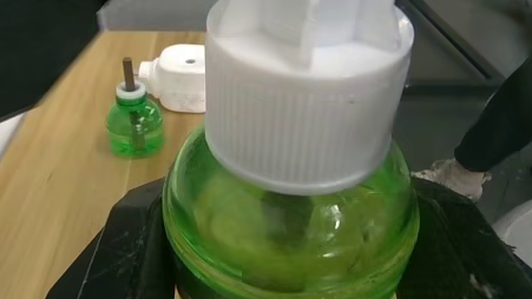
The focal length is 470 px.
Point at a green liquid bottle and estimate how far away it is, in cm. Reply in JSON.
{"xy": [289, 256], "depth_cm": 6.3}
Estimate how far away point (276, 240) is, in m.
0.063
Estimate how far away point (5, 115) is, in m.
0.063
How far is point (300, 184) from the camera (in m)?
0.059
